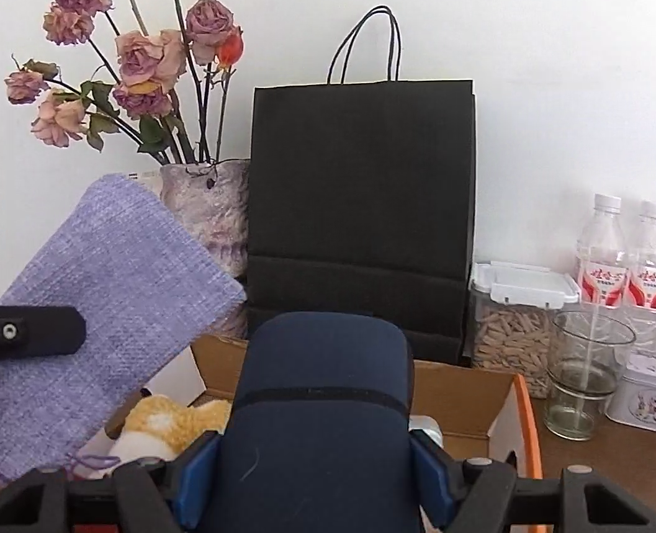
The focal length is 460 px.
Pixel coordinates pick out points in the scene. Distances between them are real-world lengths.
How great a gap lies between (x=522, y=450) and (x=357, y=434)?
0.697 ft

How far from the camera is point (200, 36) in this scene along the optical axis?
1.392 feet

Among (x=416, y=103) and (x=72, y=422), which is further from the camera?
(x=416, y=103)

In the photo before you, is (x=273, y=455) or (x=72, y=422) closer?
(x=273, y=455)

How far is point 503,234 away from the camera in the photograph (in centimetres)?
54.2

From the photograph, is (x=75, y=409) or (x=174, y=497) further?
(x=75, y=409)

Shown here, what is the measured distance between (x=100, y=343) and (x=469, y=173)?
1.191 ft

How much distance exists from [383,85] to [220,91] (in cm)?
27.0

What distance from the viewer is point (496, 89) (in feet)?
1.664

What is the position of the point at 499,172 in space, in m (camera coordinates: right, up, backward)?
(0.208, 0.118, -0.528)

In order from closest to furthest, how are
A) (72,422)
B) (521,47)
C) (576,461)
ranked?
(72,422)
(576,461)
(521,47)

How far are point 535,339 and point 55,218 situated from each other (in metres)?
0.873

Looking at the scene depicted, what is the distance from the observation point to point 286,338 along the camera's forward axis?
0.158 metres

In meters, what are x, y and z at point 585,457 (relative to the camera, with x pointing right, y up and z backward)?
(0.239, -0.166, -0.348)

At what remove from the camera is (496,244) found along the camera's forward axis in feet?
1.799

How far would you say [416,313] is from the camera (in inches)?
18.88

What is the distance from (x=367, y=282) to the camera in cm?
49.7

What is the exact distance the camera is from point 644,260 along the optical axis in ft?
1.442

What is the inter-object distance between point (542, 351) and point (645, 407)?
0.134 m

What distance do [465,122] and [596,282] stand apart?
22.7cm

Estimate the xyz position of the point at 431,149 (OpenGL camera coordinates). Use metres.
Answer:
(0.102, 0.117, -0.439)

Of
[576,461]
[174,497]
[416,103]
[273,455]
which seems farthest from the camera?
[416,103]

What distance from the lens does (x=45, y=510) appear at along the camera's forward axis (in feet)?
0.201
